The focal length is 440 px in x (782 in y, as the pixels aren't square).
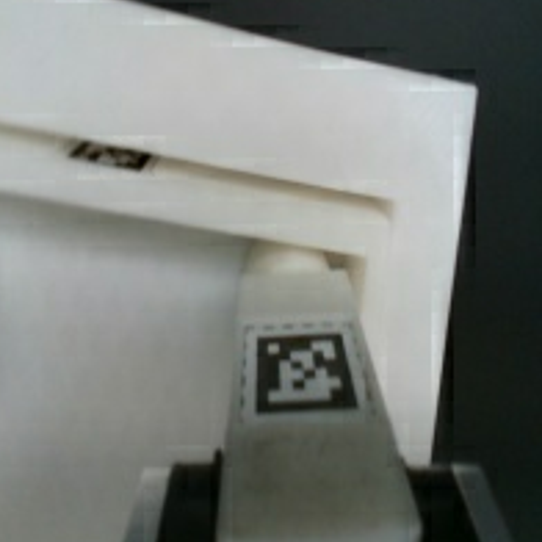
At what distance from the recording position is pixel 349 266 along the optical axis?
127 mm

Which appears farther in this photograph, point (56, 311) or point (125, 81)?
point (56, 311)

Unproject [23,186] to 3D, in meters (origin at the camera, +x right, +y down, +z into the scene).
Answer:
(-0.064, -0.012, 0.116)

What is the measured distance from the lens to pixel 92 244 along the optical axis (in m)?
0.145

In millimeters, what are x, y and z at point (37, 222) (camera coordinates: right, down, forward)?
(-75, -9, 143)

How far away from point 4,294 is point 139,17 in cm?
7.7

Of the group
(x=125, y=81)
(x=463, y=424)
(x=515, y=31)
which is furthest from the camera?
(x=463, y=424)

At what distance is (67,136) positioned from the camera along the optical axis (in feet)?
0.378

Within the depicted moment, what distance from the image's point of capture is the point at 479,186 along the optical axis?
0.151m

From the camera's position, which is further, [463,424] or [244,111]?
[463,424]

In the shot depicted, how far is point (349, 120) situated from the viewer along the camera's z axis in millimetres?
115

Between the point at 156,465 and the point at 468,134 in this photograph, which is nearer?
the point at 468,134

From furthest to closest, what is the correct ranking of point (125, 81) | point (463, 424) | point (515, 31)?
point (463, 424), point (515, 31), point (125, 81)

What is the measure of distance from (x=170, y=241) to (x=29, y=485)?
7.2cm

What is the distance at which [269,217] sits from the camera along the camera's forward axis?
0.119 metres

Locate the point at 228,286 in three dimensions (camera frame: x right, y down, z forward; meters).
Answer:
(-0.015, 0.003, 0.149)

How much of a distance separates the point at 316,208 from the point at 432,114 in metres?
0.034

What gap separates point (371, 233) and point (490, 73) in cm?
6.0

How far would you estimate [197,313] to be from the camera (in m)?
0.150

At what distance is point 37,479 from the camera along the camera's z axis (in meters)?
0.158

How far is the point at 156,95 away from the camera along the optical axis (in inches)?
4.42

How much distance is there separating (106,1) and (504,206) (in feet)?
0.436
